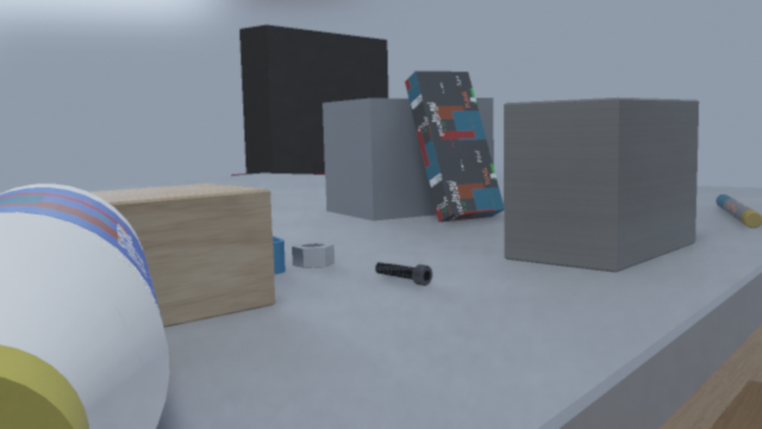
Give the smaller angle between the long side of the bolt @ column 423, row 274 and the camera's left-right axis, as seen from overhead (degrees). 45
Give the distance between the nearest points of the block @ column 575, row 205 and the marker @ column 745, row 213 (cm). 7.7
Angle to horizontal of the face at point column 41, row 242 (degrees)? 34
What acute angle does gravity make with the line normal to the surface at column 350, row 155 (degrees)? 90
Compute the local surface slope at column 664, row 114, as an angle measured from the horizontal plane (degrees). 90
